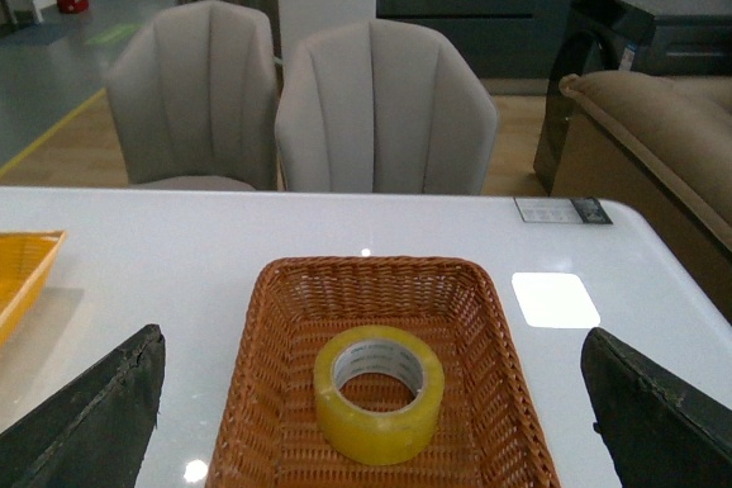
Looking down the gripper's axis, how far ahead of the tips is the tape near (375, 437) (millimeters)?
Roughly 179 mm.
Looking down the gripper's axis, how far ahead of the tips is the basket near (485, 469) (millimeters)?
Roughly 179 mm.
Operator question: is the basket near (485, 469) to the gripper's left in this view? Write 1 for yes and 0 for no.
0
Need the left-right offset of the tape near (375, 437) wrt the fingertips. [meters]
0.025 m to the right, approximately.
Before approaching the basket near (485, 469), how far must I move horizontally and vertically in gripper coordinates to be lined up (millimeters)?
You'd move 117 mm to the right and 306 mm down.
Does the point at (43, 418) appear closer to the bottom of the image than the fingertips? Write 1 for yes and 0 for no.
1.
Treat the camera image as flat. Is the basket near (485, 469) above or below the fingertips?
The basket near (485, 469) appears below the fingertips in the camera image.
